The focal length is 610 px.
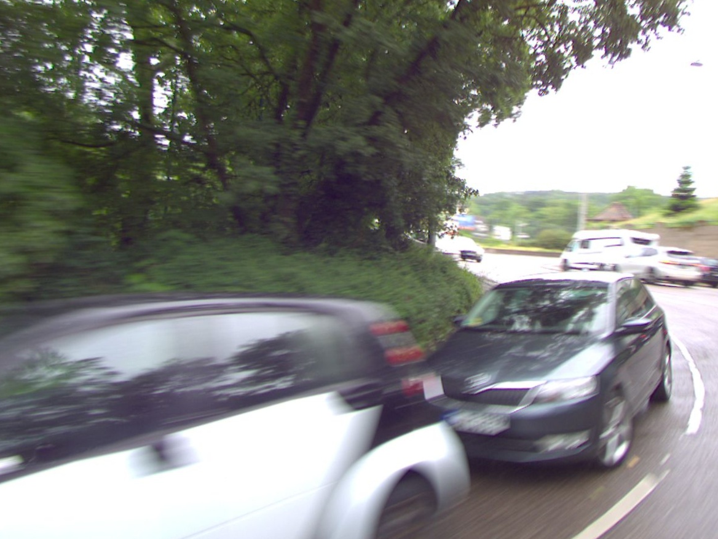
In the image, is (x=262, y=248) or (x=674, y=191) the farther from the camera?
(x=674, y=191)

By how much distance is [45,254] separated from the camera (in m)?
6.55

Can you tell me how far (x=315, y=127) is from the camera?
966 centimetres

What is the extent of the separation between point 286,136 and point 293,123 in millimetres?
244

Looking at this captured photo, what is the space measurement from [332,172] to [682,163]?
133ft

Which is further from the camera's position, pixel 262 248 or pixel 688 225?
pixel 688 225

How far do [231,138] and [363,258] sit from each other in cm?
318

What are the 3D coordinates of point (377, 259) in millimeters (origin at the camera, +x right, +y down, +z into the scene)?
(341, -189, 11361)

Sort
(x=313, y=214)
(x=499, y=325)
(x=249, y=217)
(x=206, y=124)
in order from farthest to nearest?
(x=249, y=217) > (x=313, y=214) > (x=206, y=124) > (x=499, y=325)

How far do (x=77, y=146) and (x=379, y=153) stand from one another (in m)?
5.39

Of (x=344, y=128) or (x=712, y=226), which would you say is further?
(x=712, y=226)

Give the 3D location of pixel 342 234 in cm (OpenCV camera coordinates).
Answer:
(-38, -72, 1323)

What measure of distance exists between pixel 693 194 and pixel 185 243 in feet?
139

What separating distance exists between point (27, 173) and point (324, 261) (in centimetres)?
533

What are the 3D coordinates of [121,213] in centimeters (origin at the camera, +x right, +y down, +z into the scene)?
(-423, -96, 1087)

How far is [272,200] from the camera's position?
35.1ft

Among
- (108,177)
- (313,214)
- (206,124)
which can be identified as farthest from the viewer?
(313,214)

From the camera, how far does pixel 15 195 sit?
21.9ft

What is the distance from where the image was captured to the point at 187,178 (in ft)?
37.2

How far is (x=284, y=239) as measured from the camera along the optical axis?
36.2 ft

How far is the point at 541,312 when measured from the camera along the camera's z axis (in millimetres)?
6697

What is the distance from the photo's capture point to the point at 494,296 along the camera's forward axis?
6.27 meters

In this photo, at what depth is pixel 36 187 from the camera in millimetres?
6708
